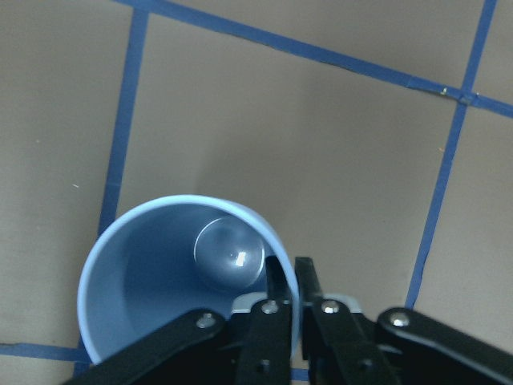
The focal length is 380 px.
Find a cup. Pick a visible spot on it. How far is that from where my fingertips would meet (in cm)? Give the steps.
Where the fingertips would meet: at (290, 282), depth ~ 15.9 cm
Cup: at (160, 273), depth ~ 20.3 cm
Forward = object depth - fingertip depth = 20.3 - 15.9 = 4.4 cm
Right of the fingertips ~ -6.7 cm
Down from the fingertips ~ 0.6 cm
Straight-line distance = sqrt(forward**2 + right**2 + down**2) = sqrt(4.4**2 + (-6.7)**2 + 0.6**2) = 8.0 cm
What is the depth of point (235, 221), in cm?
24.3
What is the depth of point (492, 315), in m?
0.32
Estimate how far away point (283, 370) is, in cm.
8.4
